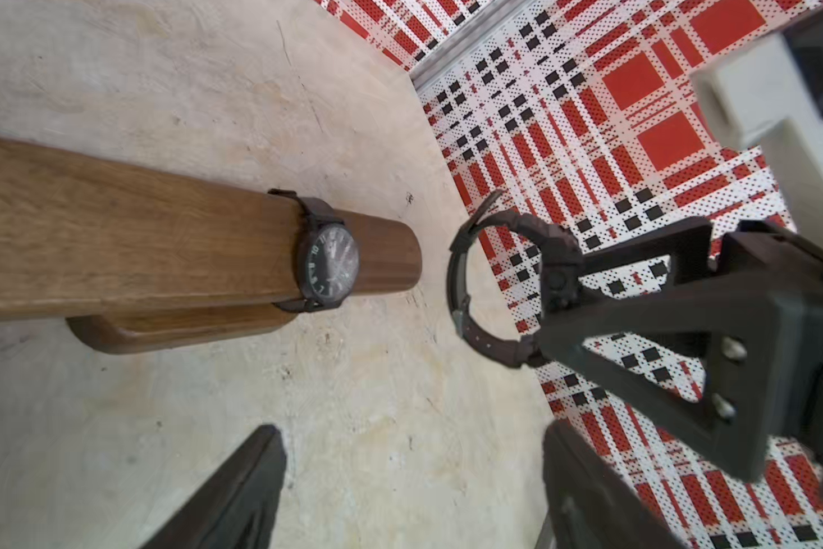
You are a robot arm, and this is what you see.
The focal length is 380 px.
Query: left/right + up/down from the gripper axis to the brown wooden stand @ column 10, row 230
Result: You'd move 11.0 cm to the left and 4.1 cm up.
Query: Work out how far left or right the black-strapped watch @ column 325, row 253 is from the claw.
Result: My estimate is 4.4 cm to the left.
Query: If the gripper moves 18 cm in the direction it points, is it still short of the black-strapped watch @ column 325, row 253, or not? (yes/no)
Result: No.
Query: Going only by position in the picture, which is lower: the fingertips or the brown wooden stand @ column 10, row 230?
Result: In the picture, the fingertips appear lower than the brown wooden stand @ column 10, row 230.
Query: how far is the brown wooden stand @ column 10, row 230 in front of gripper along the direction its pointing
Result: It's 3.0 cm.
